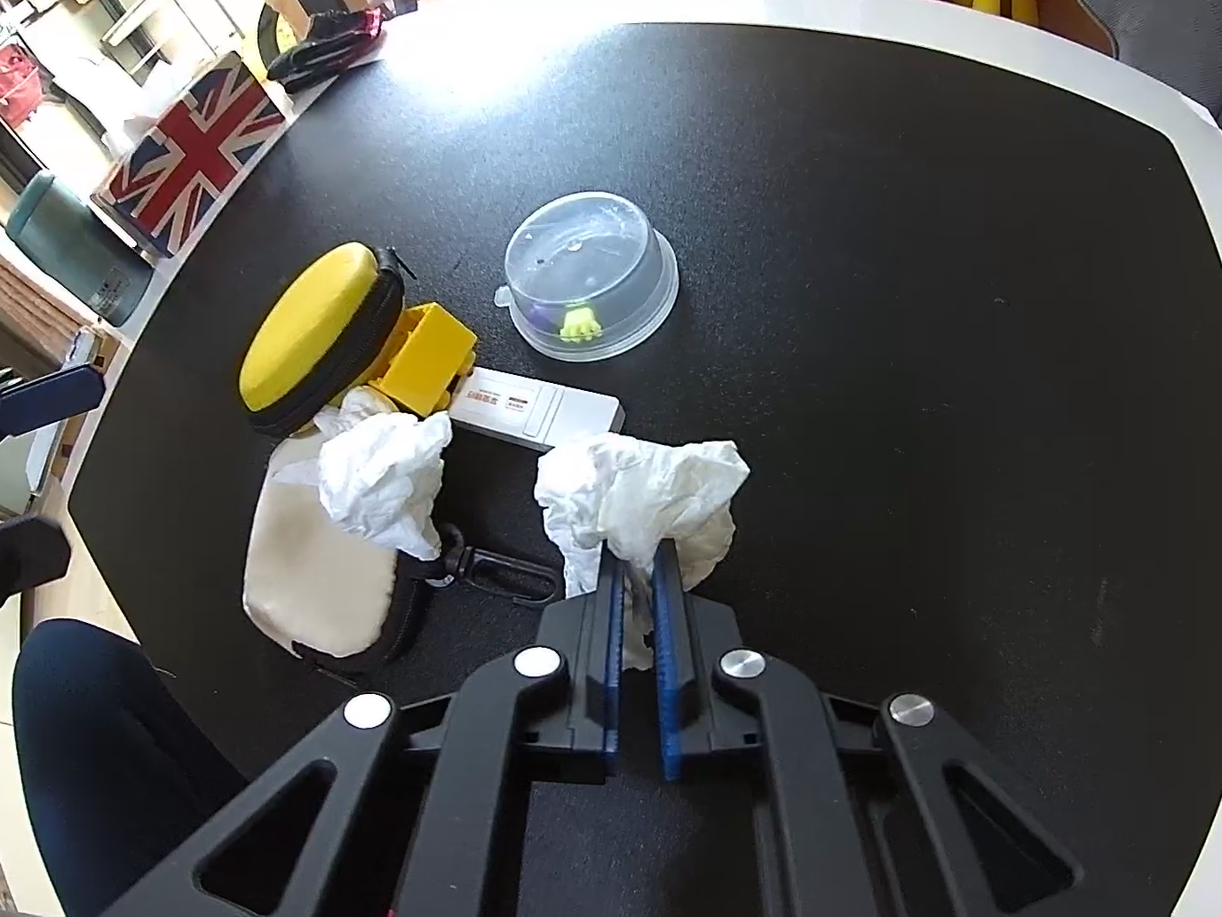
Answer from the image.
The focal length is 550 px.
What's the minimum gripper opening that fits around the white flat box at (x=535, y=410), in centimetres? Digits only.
2.1

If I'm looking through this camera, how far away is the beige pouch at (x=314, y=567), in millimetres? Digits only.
148

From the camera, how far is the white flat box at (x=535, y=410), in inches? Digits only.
6.4

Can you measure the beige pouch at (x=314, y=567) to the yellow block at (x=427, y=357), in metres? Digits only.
0.077

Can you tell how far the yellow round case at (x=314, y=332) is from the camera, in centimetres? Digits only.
14.6

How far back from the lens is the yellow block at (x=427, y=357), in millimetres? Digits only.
160

